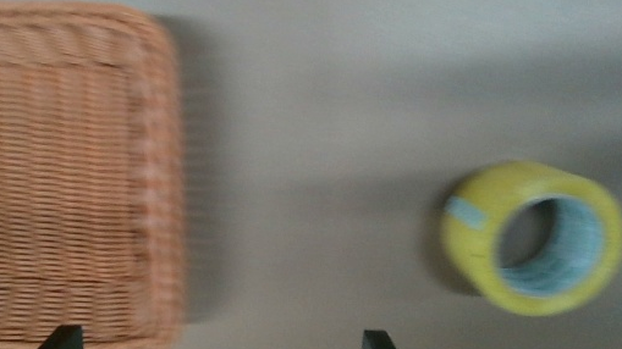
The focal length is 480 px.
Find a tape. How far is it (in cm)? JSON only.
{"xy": [582, 255], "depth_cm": 34.9}
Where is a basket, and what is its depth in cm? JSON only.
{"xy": [22, 200], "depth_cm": 36.4}
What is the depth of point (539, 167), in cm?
34.7
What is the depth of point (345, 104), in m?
0.35
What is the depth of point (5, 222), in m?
0.37
